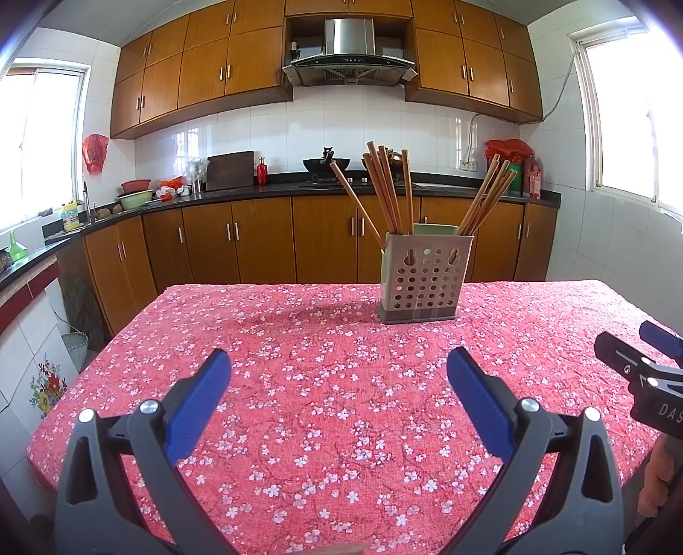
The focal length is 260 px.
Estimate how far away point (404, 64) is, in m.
1.175
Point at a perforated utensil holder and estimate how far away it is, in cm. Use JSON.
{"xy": [423, 264], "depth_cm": 34.9}
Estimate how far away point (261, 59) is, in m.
1.201
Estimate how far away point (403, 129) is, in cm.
171.9
